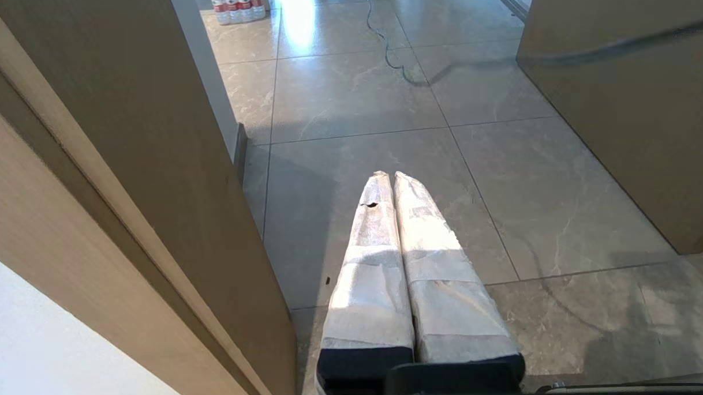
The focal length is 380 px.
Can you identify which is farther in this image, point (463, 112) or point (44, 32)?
point (463, 112)

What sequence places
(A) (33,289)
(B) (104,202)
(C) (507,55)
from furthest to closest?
(C) (507,55)
(A) (33,289)
(B) (104,202)

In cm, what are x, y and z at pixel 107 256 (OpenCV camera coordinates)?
(-16.0, 3.9, 24.7)

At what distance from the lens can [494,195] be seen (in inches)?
41.05

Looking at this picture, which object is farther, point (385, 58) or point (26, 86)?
point (385, 58)

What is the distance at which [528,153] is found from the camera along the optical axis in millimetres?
1161

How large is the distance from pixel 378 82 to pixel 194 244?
50.92 inches

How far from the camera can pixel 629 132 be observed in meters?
0.988

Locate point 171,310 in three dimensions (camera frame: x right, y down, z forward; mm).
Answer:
(-144, 90, 299)

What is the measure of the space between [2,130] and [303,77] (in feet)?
4.733

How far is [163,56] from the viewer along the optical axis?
310 millimetres

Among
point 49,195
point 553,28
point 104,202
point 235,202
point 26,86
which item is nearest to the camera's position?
point 26,86

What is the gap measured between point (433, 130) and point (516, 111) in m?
0.325

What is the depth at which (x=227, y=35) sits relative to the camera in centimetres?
187.4

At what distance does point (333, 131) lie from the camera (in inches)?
50.38

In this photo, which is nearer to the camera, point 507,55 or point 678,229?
point 678,229

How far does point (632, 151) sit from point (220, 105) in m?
1.128

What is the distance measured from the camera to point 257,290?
51.0 cm

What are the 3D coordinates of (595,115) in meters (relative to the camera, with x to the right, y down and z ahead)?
(0.737, -0.247, 1.111)

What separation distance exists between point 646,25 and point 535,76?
50.4cm

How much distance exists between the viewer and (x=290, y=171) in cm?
114.8

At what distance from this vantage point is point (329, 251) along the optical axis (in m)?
0.936

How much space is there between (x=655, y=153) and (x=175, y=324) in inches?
43.62
